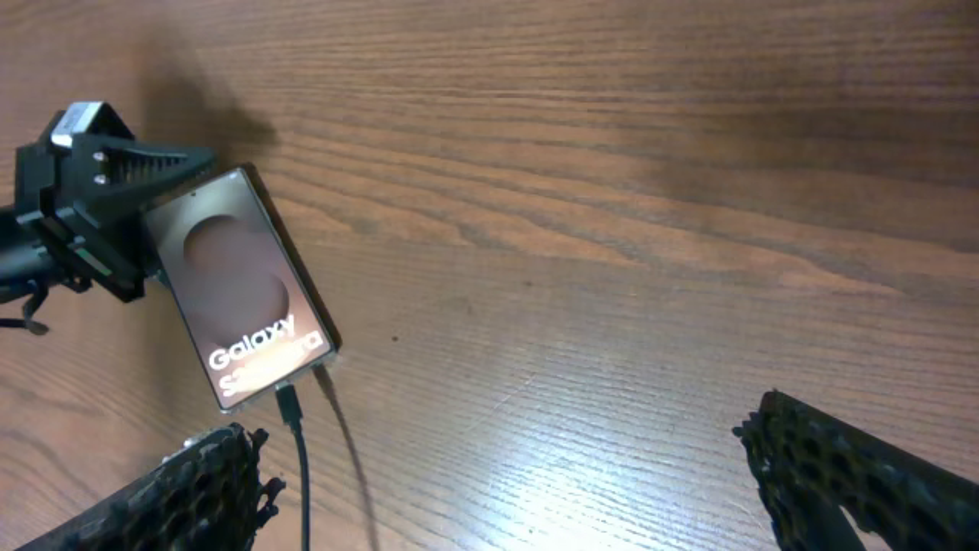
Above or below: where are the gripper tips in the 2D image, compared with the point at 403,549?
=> Above
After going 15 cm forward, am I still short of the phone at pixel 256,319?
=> Yes
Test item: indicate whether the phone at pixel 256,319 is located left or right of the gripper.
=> Left
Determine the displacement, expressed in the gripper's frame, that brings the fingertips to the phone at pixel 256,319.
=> Left: 15.6 cm, down: 9.5 cm and forward: 21.7 cm
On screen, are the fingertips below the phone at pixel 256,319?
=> Yes
